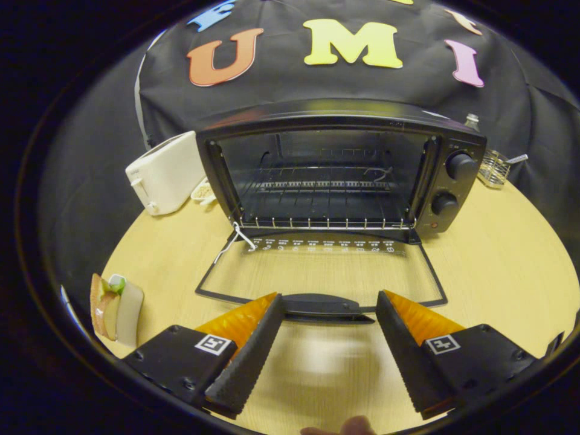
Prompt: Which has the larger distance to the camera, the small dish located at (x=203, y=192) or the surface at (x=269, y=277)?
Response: The small dish located at (x=203, y=192).

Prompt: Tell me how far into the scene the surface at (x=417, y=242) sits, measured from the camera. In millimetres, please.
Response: ~227 mm.

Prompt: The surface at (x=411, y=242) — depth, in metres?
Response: ~0.228 m.

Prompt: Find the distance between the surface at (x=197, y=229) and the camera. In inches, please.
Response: ~14.9 in.

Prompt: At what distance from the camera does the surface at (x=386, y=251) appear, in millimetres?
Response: ~251 mm.

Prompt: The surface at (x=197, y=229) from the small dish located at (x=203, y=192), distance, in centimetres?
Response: ~11.0 cm.

